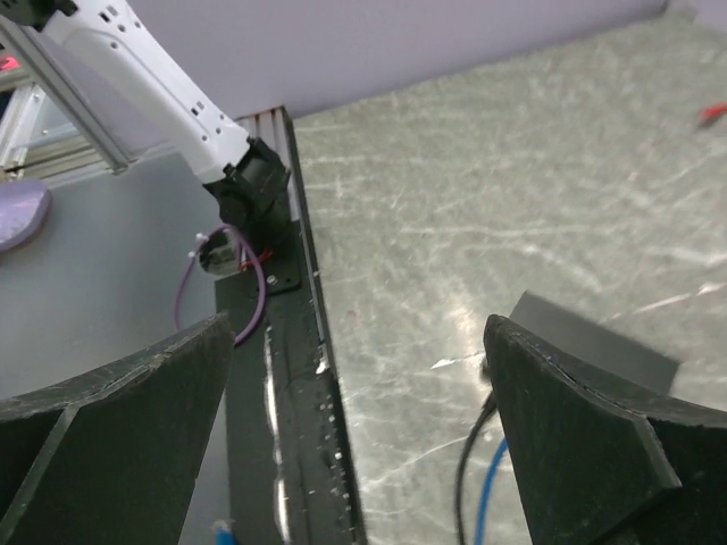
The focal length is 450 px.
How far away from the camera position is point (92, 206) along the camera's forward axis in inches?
29.13

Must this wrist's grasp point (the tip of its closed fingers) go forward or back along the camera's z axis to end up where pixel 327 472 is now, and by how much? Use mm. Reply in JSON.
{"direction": "forward", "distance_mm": 293}

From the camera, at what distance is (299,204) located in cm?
66.1

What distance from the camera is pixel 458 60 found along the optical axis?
797mm

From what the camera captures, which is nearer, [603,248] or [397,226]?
[603,248]

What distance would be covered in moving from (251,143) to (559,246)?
0.387 meters

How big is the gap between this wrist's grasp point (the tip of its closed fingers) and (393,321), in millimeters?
381

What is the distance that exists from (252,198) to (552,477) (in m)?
0.465

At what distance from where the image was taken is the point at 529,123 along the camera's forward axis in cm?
67.6

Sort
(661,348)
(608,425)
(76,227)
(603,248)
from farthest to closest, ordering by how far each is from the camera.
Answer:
(76,227) > (603,248) > (661,348) > (608,425)

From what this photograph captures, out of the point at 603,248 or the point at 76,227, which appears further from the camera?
the point at 76,227

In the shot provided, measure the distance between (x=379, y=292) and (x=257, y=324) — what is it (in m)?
0.156

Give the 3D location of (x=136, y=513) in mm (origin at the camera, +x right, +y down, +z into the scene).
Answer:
(-49, 51, 92)

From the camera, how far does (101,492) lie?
0.081 metres

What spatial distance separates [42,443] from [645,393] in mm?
103

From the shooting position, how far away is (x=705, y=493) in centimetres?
5.4

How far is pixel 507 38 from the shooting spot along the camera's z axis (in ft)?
2.578

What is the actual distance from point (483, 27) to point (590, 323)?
0.560 metres

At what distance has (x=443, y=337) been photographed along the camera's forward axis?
504 millimetres

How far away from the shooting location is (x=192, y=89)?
45.6cm

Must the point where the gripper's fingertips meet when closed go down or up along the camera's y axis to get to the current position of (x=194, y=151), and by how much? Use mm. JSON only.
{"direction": "up", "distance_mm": 145}

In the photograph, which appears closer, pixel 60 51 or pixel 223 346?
pixel 223 346

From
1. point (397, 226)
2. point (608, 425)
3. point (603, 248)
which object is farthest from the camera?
point (397, 226)

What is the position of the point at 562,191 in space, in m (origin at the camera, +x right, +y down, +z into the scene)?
(0.254, -0.105, 0.592)

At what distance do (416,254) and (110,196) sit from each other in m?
0.532

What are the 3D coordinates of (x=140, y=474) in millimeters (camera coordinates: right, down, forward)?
(-49, 43, 94)

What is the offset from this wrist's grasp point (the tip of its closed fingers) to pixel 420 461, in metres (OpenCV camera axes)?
(0.053, 0.169, 0.287)
